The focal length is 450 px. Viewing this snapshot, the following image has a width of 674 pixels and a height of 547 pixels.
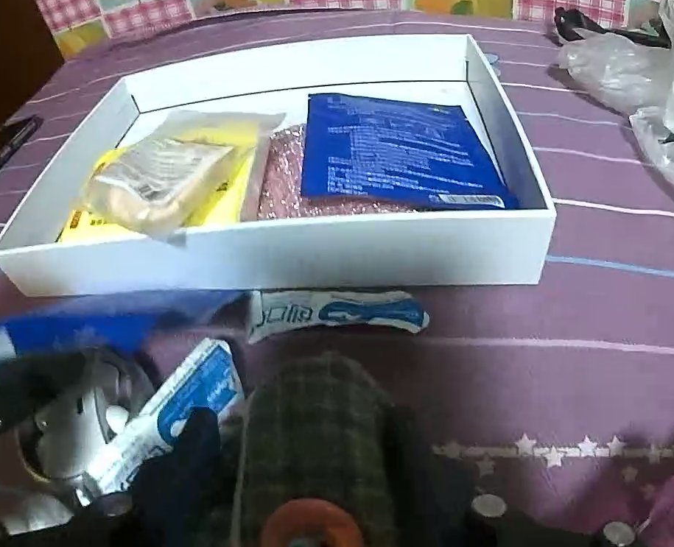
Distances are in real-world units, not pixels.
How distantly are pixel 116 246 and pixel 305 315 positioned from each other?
0.282ft

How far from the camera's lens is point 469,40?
0.886 ft

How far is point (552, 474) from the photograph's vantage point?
0.129m

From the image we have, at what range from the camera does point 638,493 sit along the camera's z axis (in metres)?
0.117

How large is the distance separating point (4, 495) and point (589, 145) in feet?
1.183

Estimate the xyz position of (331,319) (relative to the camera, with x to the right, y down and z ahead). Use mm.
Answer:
(-2, 18, 174)

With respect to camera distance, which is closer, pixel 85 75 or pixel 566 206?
pixel 566 206

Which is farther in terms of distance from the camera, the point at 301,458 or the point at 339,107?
the point at 339,107

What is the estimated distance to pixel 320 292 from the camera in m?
0.186

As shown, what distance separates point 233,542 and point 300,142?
0.604ft

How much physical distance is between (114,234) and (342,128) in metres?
0.123

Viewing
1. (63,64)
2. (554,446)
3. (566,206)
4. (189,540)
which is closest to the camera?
(189,540)

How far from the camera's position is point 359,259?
0.174 m

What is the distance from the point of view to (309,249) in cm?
17.1

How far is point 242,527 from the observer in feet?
0.310

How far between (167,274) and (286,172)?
0.230ft

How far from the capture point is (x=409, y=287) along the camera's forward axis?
18.6cm

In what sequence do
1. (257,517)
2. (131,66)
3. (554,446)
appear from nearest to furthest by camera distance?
(257,517), (554,446), (131,66)

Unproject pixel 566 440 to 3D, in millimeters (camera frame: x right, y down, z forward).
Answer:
(81, 56, 135)

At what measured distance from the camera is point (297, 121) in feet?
0.938

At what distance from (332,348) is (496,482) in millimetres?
79

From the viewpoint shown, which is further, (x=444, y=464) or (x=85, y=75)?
(x=85, y=75)

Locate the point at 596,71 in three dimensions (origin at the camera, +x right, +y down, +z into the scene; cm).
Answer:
(17.6, -13.7, 24.6)
